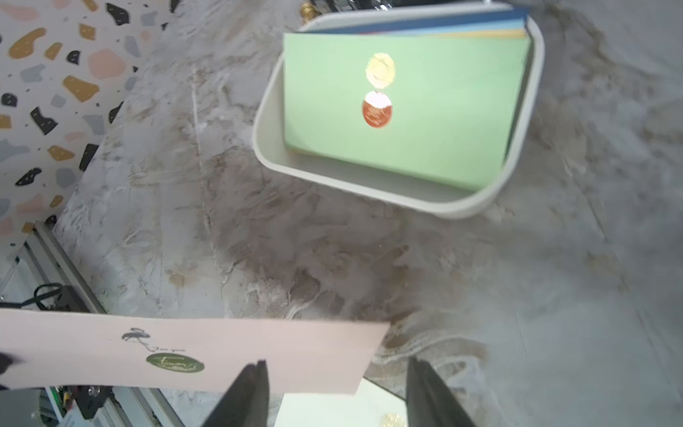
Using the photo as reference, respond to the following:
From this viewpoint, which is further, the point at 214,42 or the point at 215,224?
the point at 214,42

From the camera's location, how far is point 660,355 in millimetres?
210

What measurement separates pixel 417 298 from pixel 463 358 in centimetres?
5.2

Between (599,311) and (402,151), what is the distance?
177mm

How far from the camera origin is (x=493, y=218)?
0.27 meters

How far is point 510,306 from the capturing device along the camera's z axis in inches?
9.88

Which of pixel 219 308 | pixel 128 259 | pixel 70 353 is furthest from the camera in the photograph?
pixel 128 259

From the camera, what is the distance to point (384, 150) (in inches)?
11.89

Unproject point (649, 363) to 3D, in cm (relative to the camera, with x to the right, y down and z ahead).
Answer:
(19.1, 8.6, 21.2)

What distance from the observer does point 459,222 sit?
28.2 cm

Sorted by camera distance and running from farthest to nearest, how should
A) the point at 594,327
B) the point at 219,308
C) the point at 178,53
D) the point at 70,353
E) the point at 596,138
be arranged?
the point at 178,53 > the point at 219,308 > the point at 596,138 > the point at 594,327 > the point at 70,353

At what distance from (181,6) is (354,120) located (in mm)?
518

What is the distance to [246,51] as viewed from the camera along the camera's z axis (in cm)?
47.4

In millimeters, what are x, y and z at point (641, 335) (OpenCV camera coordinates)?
(191, 71, 216)

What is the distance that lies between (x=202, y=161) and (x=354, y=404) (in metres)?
0.34

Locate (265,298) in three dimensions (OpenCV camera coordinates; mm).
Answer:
(-80, 82, 348)

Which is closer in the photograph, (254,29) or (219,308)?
(219,308)

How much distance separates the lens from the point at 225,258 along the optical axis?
0.39m

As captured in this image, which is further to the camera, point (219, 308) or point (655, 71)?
point (219, 308)

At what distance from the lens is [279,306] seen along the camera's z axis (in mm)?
339

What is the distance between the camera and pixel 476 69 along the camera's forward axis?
0.24 m

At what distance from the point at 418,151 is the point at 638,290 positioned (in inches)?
6.84

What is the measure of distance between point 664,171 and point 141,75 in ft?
2.42
